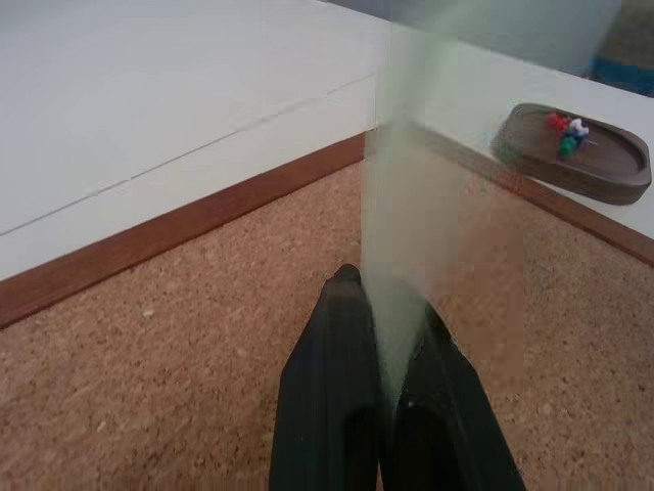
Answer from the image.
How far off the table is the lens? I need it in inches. 4.7 in
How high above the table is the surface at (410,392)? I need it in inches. 2.5 in
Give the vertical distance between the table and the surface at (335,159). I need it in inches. 0.6 in
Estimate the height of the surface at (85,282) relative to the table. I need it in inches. 0.6 in
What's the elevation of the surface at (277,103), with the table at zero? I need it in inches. 0.0 in
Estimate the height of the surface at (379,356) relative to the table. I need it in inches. 2.5 in
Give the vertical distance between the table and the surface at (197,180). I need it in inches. 0.0 in
